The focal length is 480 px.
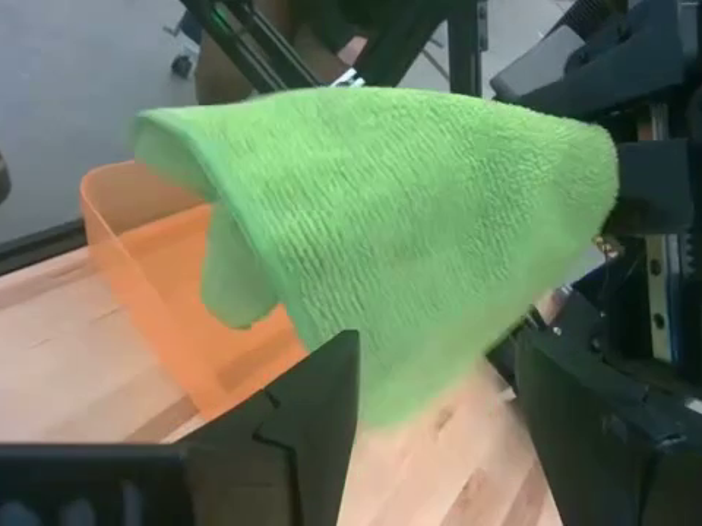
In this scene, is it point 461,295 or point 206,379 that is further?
point 206,379

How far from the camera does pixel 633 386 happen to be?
0.072 m

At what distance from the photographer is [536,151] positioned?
5.42 inches

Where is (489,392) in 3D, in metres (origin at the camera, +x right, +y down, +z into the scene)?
(0.135, 0.126, 0.451)

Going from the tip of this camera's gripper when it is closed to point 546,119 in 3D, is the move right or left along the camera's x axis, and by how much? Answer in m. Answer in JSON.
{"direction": "right", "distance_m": 0.041}

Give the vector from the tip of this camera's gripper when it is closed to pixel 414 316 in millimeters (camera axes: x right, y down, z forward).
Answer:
(-1, -3, 32)

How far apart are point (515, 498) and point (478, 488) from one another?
0.041 metres

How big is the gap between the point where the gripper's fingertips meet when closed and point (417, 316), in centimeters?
3.2

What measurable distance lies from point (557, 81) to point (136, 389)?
297 mm

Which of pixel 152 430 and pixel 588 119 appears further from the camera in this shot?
pixel 152 430

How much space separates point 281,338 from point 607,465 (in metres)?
0.328

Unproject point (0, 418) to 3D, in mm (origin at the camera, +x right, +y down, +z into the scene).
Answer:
(-191, 85, 275)

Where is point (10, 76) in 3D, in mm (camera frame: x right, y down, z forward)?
(-948, -523, 1407)

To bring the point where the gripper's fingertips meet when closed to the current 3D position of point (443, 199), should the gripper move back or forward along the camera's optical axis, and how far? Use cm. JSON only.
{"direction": "forward", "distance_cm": 2.8}

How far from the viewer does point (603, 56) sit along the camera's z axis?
0.478 feet

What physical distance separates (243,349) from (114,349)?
3.29 inches

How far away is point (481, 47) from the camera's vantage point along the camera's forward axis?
0.368 m

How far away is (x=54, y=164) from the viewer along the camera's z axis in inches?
51.80

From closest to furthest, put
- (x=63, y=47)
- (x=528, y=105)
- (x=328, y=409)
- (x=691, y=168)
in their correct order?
(x=328, y=409) < (x=691, y=168) < (x=528, y=105) < (x=63, y=47)

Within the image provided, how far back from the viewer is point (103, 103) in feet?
4.926

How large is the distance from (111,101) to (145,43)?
0.347m

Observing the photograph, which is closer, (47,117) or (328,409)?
(328,409)

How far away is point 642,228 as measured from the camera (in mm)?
149

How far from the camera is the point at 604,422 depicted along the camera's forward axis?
66mm

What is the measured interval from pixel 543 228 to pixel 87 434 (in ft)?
0.922

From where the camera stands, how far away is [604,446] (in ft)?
0.218

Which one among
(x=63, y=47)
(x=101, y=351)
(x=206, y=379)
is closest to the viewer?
(x=206, y=379)
